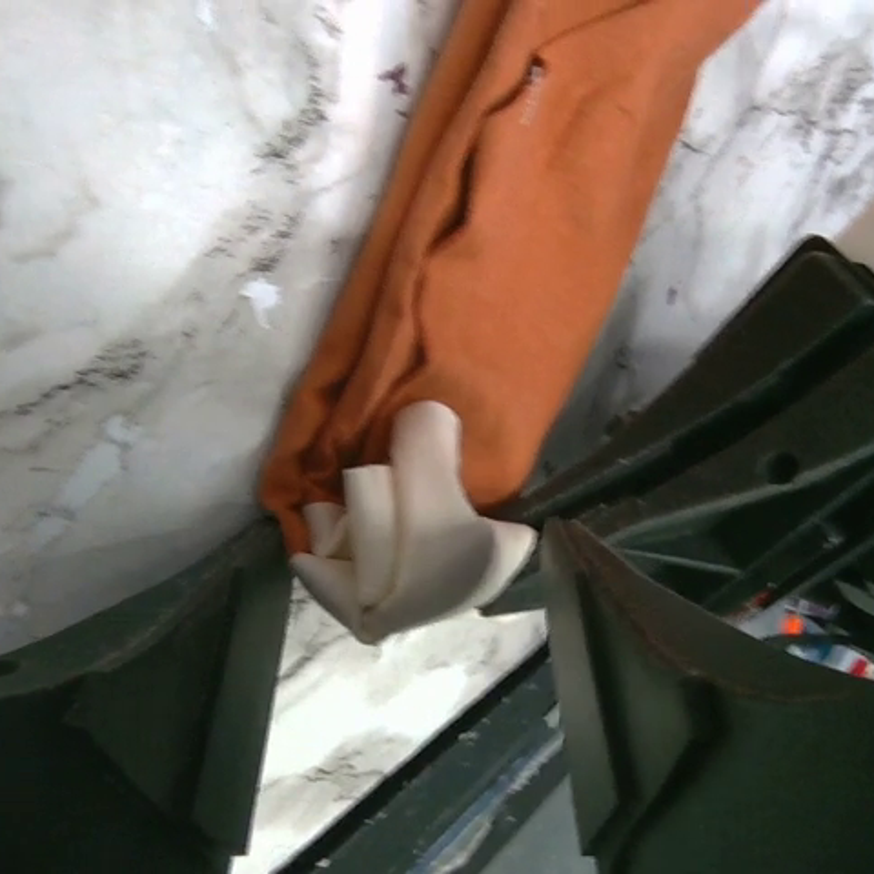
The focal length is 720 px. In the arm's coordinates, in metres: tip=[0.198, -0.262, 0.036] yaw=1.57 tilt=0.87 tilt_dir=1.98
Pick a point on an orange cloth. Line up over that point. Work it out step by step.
Orange cloth: pixel (476, 299)
Going straight down, the gripper lands at: (416, 536)
Gap right in the image ≈ 0.031 m
Gap up in the image ≈ 0.040 m
Image right, in the arm's axes = (cos(yaw), sin(yaw)) = (cos(1.57), sin(1.57)) = (0.001, 1.000)
Image up, in the arm's axes = (-sin(yaw), cos(yaw)) = (-1.000, 0.001)
Move = gap right × image right + gap up × image up = 0.031 × (0.001, 1.000) + 0.040 × (-1.000, 0.001) = (-0.040, 0.031) m
Goal = tip + move = (0.198, -0.262) + (-0.040, 0.031) = (0.158, -0.231) m
Distance to move = √((-0.040)² + 0.031²) = 0.051 m
Lined up before moving (within 0.02 m)? 0.051 ≥ 0.02, so no
